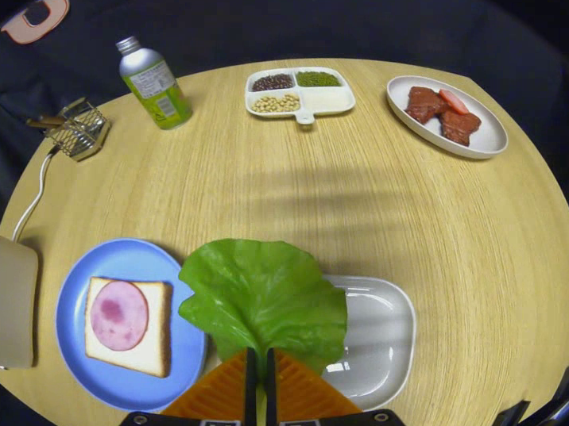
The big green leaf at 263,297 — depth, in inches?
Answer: 5.9 in
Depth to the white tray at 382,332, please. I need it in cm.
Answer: 19.4 cm
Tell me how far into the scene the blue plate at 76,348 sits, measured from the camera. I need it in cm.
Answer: 19.1 cm
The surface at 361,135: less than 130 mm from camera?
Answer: no
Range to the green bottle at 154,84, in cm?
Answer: 28.3 cm
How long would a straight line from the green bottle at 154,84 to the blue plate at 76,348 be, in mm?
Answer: 402 mm
